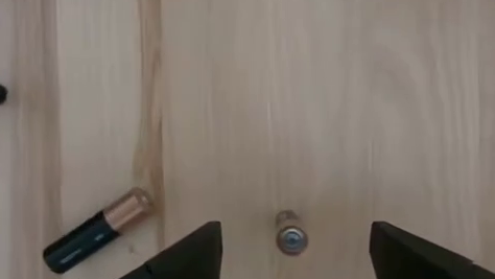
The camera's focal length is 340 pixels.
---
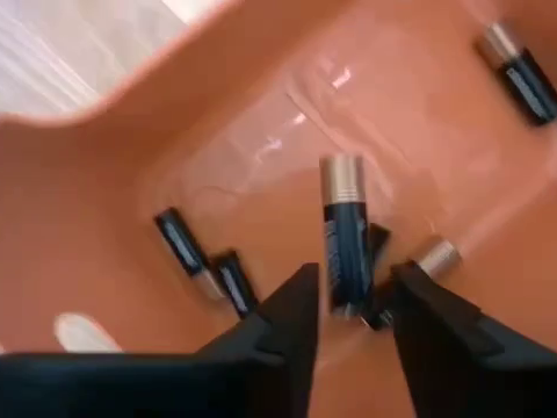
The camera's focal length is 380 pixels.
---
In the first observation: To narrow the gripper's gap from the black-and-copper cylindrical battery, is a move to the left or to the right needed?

left

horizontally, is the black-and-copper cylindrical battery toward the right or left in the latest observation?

right

